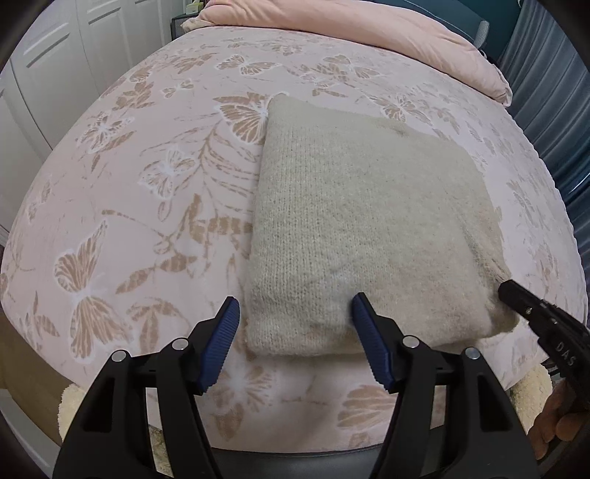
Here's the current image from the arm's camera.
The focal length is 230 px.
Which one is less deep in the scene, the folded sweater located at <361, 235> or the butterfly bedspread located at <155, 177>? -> The folded sweater.
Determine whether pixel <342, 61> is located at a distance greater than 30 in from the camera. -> No.
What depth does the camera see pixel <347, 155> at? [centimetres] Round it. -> About 18 cm.
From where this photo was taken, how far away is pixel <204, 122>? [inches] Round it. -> About 10 in.
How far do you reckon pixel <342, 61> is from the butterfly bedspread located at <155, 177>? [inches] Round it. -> About 20 in.
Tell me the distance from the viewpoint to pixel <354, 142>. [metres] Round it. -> About 0.20 m.
